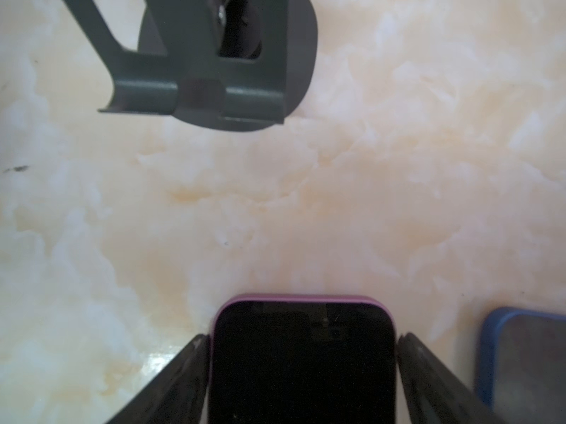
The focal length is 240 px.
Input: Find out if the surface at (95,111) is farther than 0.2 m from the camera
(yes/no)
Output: No
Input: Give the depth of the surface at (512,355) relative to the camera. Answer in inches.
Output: 3.4 in
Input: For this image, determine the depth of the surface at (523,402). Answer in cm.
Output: 8.4 cm
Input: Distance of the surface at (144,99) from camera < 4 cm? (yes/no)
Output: No
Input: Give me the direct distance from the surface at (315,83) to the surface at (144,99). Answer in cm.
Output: 7.1 cm
